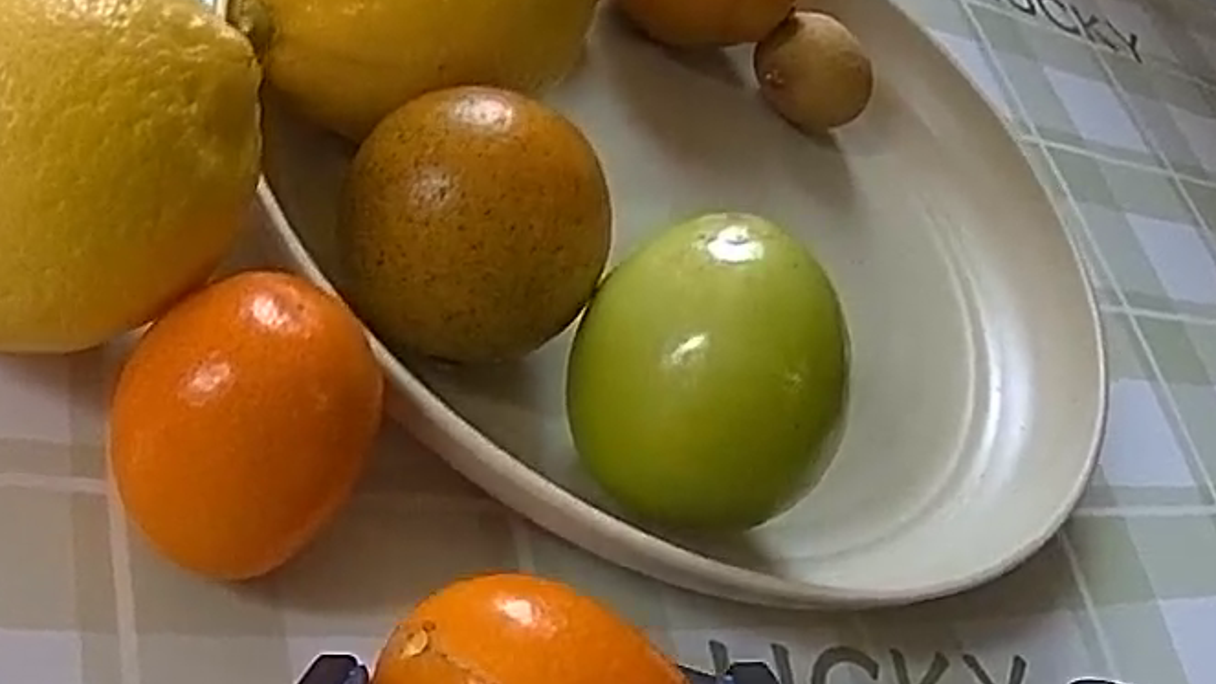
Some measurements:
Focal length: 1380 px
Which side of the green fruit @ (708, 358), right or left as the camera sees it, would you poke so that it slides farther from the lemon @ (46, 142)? left
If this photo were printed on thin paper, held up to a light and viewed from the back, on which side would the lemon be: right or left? right
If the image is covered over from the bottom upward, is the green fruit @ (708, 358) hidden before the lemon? yes
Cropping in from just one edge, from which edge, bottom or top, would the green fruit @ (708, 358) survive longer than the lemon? top
